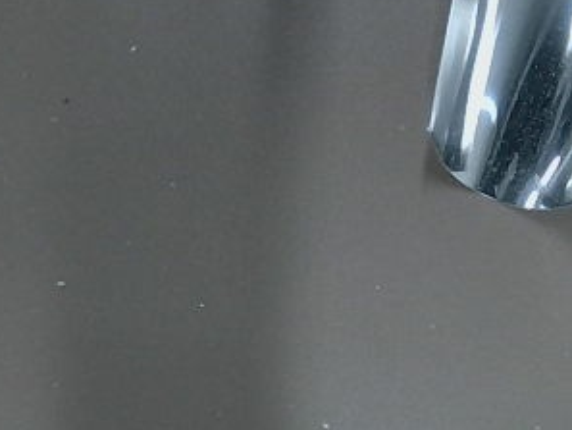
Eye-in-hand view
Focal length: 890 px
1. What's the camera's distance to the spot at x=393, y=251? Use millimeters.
353 mm
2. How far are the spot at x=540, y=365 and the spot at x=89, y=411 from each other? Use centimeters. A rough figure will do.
18 cm
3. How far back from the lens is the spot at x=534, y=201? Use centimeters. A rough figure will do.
33 cm
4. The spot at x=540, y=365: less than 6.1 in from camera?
No
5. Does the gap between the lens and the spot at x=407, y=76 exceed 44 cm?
No
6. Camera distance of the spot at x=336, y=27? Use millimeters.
357 mm
